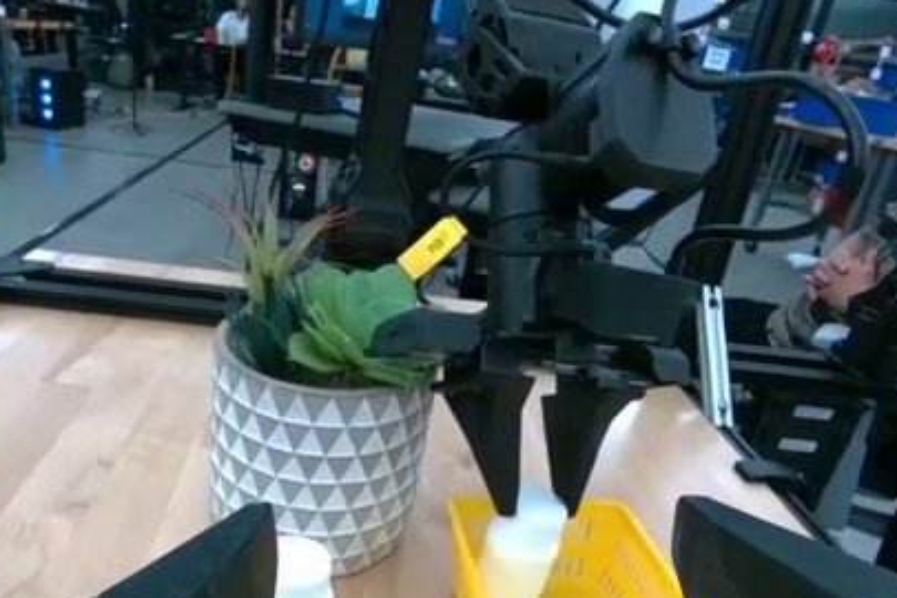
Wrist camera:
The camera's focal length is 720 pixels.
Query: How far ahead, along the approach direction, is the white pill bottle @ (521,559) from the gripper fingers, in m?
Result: 0.236
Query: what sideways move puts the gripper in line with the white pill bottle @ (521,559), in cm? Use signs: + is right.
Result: 5.2
